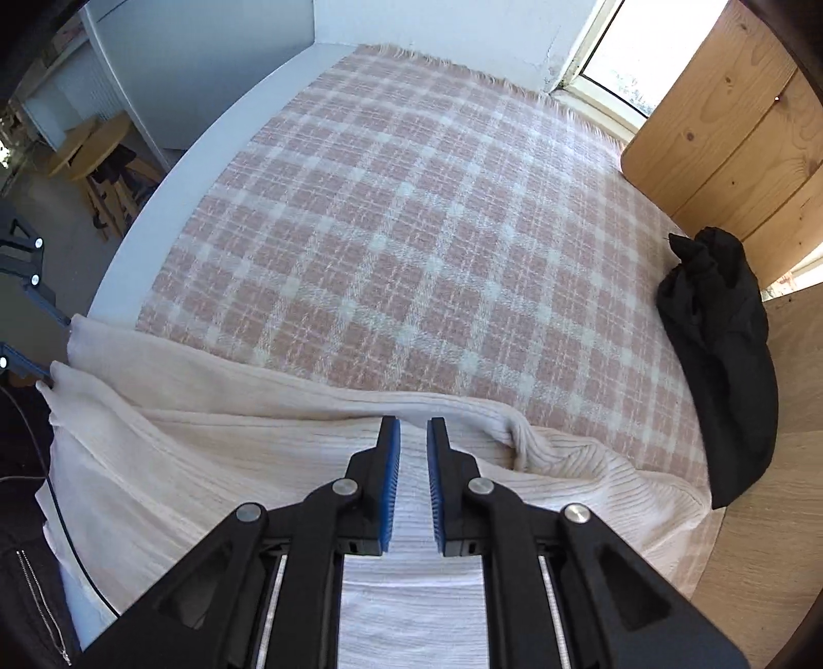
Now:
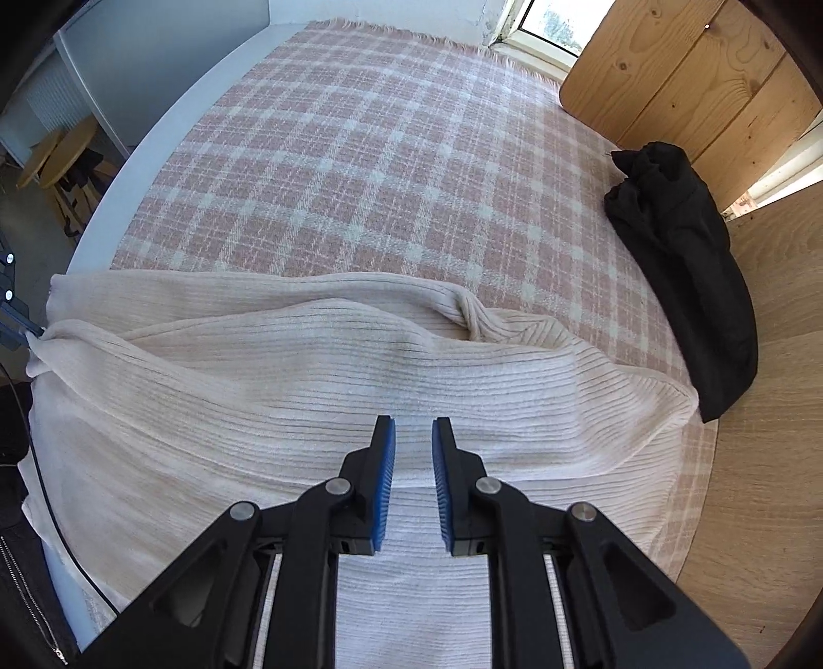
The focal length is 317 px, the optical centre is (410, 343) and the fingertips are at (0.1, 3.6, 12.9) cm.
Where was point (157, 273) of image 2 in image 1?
[189, 353]
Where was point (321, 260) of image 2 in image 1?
[371, 363]
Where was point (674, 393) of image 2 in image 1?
[689, 502]
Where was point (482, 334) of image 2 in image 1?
[528, 460]
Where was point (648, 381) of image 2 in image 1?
[668, 489]
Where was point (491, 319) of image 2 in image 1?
[539, 444]
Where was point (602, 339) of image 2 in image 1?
[634, 446]
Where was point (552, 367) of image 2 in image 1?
[587, 497]
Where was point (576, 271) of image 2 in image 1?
[622, 378]
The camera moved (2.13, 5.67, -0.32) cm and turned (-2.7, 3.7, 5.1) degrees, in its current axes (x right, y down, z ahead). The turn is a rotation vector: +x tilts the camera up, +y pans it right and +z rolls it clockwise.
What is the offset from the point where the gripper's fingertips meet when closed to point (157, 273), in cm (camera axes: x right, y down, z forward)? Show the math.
Match in image 1: (189, 353)
Lens distortion: too large to triangulate
Estimated depth ≈ 15.5 cm
Right of the camera ≈ -16.6 cm
Down from the camera ≈ -4.6 cm
Offset = (right, down, depth) - fingertips = (-16.6, -4.6, 15.5) - (0.1, 3.6, 12.9) = (-16.7, -8.2, 2.6) cm
Would closing now pinch that exact spot? no
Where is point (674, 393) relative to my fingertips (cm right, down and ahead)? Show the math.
Match in image 1: (689, 502)
Lens distortion: too large to triangulate
Estimated depth ≈ 18.3 cm
Right of the camera ≈ 20.7 cm
Down from the camera ≈ 4.0 cm
Offset = (right, down, depth) - fingertips = (20.7, 4.0, 18.3) - (0.1, 3.6, 12.9) = (20.6, 0.4, 5.4) cm
Would closing now pinch that exact spot? no
